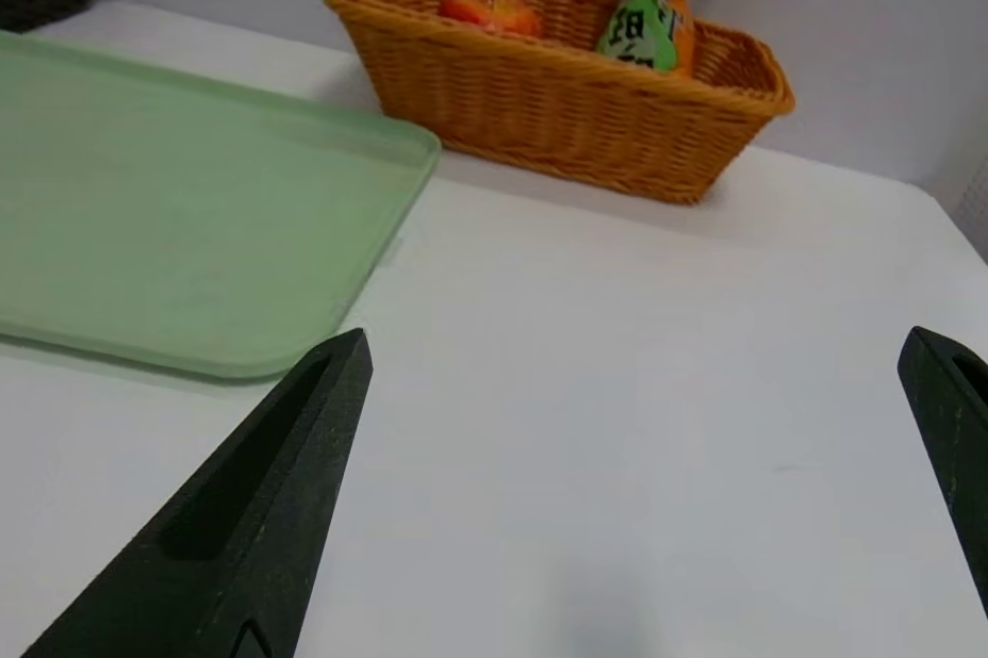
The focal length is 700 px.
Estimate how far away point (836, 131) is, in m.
0.603
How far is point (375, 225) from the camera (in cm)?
36.9
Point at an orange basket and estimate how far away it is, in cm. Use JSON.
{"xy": [569, 99], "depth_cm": 42.2}
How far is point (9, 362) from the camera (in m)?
0.245
